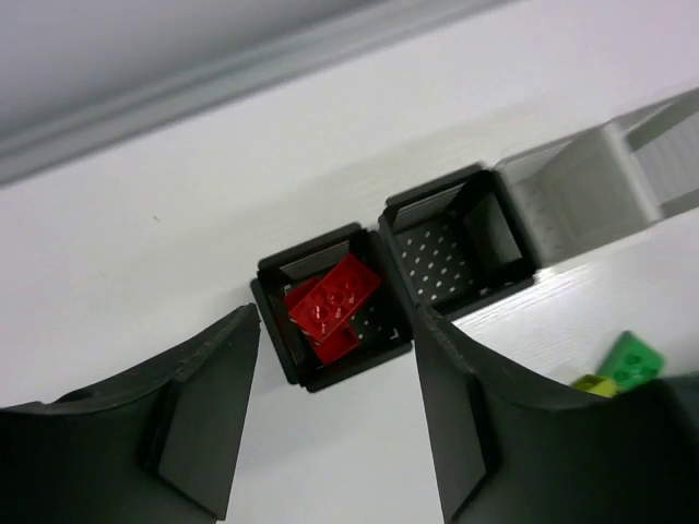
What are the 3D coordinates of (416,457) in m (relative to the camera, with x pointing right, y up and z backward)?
(0.051, -0.158, -0.345)

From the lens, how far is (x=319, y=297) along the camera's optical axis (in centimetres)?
30.4

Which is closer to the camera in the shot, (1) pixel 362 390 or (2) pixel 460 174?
(2) pixel 460 174

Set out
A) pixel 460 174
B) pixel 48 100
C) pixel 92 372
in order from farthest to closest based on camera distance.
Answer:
1. pixel 48 100
2. pixel 92 372
3. pixel 460 174

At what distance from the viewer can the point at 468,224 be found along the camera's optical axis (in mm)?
348

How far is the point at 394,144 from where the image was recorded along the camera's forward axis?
0.387m

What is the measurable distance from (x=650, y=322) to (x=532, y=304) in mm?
102

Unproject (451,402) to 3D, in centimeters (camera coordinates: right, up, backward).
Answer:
(2.2, -3.2, -9.7)

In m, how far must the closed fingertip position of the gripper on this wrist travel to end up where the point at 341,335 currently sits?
0.173

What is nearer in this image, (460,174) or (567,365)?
(460,174)

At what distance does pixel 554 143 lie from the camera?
28.1cm

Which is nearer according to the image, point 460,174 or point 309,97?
point 460,174

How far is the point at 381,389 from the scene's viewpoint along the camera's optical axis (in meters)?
0.353

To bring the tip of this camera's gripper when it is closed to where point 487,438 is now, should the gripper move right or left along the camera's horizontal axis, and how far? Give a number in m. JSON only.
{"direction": "right", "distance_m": 0.030}

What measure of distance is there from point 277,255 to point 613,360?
11.17 inches

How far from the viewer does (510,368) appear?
0.089 m

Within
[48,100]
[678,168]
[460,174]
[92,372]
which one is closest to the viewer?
[460,174]

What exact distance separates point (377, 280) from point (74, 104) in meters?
0.333

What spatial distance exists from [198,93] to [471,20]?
269 millimetres

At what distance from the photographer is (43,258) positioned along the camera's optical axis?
37.0cm

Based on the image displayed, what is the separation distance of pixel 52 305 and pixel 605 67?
544 mm

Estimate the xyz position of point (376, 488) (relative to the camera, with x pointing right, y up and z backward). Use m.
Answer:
(0.018, -0.181, -0.341)

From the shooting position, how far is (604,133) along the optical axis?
278 mm

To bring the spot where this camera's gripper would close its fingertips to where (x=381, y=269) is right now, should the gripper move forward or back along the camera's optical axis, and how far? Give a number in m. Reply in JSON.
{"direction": "forward", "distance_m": 0.131}

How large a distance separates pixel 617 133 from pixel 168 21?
0.356 m

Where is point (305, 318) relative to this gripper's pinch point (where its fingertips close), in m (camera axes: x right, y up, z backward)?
(-0.027, -0.020, -0.149)

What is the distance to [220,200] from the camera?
14.90 inches
